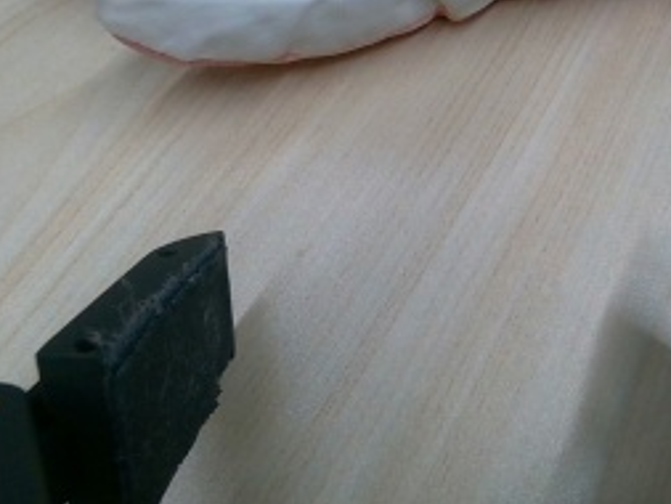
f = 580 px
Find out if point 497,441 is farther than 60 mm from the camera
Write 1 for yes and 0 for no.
1

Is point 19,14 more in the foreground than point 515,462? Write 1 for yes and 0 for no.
0

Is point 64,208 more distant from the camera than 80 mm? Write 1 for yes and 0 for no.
1

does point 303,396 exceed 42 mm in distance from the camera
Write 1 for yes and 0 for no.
1

